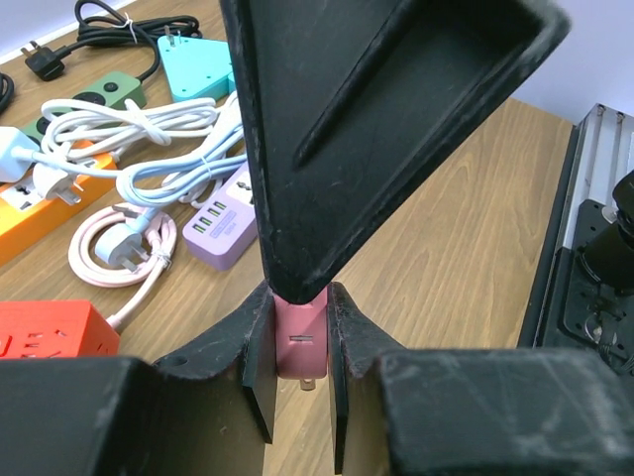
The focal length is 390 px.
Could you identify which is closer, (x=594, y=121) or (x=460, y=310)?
(x=460, y=310)

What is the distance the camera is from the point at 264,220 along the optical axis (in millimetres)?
91

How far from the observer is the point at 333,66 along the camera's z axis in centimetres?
7.9

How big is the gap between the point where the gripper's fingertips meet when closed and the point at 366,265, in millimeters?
249

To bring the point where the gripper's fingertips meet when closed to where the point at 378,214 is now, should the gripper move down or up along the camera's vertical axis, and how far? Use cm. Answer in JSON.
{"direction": "up", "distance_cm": 2.3}

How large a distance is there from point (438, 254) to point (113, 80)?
0.43 meters

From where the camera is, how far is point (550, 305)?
38.8 cm

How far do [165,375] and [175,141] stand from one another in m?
0.47

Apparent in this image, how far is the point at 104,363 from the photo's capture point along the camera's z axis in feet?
0.11

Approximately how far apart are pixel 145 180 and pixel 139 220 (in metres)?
0.10

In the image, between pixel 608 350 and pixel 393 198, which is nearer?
pixel 393 198

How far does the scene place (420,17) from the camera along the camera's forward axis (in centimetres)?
7.4

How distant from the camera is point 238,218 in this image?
0.37m

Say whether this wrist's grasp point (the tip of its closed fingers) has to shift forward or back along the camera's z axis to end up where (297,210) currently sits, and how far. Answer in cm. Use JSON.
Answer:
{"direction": "back", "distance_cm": 6.0}

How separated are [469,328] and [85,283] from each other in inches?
14.02

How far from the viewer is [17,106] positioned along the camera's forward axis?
1.504 feet

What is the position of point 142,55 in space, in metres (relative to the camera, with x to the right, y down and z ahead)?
(-0.251, -0.267, 0.543)

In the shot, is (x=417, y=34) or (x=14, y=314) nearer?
(x=417, y=34)

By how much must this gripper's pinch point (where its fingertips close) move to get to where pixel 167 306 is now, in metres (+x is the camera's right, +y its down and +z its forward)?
(-0.129, 0.040, 0.194)

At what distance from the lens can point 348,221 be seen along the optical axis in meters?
0.09

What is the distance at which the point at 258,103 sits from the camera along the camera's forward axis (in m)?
0.08

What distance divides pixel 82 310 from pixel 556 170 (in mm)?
556

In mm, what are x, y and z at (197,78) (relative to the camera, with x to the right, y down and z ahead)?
(-152, -205, 480)

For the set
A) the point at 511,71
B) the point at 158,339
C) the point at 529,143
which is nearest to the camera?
the point at 511,71

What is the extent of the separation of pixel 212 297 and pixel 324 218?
0.29m

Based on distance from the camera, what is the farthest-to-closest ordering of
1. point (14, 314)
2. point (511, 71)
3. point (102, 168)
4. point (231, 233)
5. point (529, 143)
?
point (529, 143) > point (102, 168) > point (231, 233) > point (14, 314) > point (511, 71)

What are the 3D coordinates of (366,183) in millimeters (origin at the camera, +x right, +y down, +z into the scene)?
(10, -13, 85)
